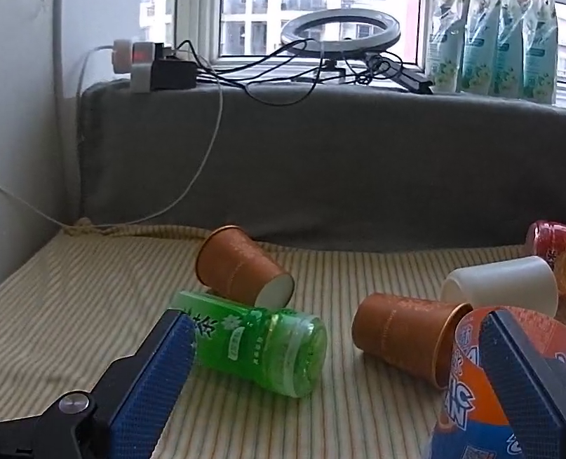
What is the Euclidean distance between the white cup at pixel 508,288 and the green cup at pixel 261,345? About 8.3 inches
How far does the camera sit from the power strip at pixel 150,62? About 21.3 inches
whats closer to the camera the striped cushion at pixel 288,456 or the white cup at pixel 508,288 The striped cushion
depth from camera for the surface at 29,390 About 11.6 inches
Looking at this photo, is the grey back cushion at pixel 346,162 or the green cup at pixel 261,345 farther from where the picture was taken? The grey back cushion
Give me the range from the camera to the surface at 144,167. About 22.6 inches
Tell me the distance between the striped cushion at pixel 288,456 and the power strip at pixel 150,62. About 19.9 inches
Does the surface at 175,106 sit beyond the 10 inches mark from the camera? Reply YES or NO. YES
